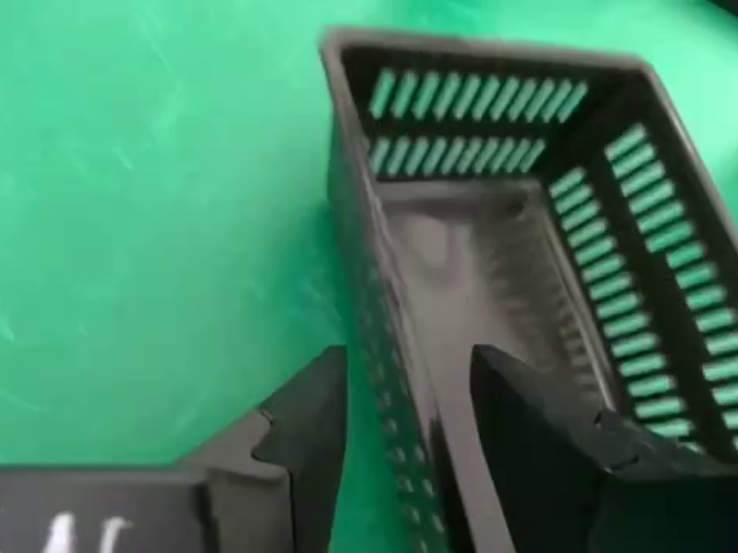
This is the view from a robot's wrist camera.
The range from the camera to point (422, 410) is 9.3cm.
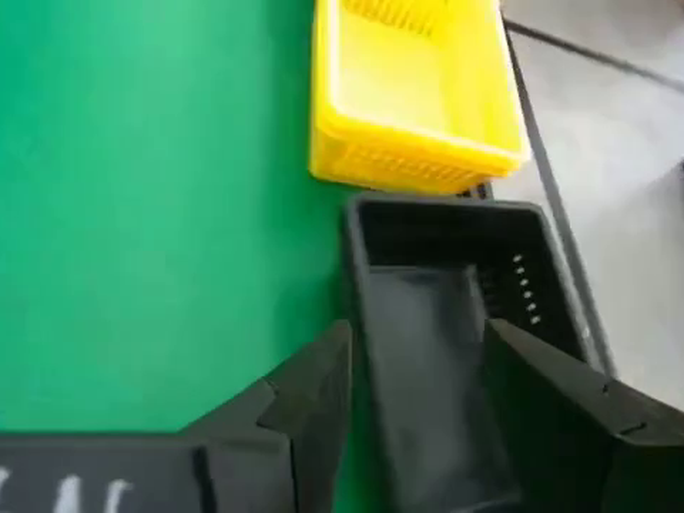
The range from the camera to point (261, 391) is 7.1cm.
